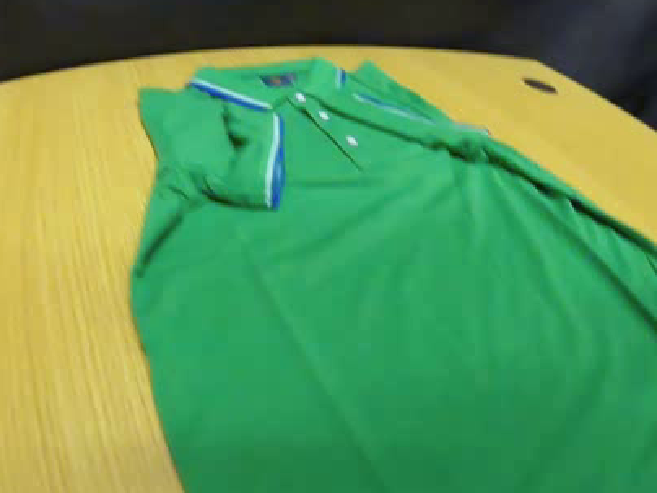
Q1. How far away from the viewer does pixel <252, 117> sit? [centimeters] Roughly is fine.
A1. 42 centimeters

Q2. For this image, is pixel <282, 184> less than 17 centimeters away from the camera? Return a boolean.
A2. false

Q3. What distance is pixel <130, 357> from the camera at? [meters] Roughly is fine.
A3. 0.22 meters

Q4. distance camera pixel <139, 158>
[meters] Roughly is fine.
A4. 0.37 meters

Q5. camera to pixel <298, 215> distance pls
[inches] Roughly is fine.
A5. 13 inches

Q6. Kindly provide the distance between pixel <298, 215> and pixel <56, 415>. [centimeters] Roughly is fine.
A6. 19 centimeters

